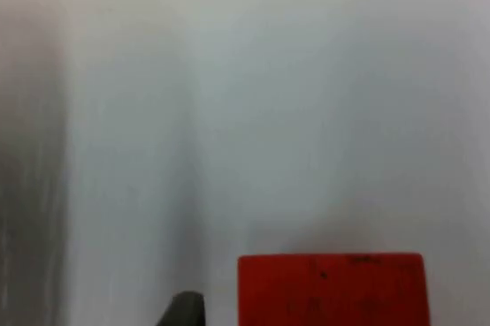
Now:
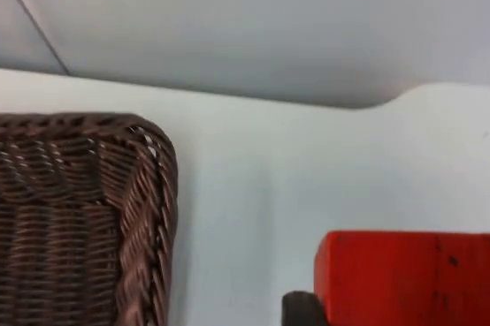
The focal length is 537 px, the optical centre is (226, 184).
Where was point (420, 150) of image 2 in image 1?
out of view
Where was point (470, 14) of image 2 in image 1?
out of view
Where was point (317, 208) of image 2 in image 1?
[258, 104]
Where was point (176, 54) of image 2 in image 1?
out of view
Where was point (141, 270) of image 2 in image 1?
out of view
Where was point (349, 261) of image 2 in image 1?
moved
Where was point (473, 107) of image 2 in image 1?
out of view
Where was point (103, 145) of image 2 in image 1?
out of view
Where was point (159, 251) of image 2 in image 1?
out of view
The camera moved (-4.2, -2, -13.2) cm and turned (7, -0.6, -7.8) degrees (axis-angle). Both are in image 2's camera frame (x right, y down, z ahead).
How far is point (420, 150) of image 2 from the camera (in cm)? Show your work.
In image 1: out of view, so can't triangulate
Estimated depth ≈ 35.6 cm
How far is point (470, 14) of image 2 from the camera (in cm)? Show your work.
In image 1: out of view, so can't triangulate
Estimated depth ≈ 31.1 cm
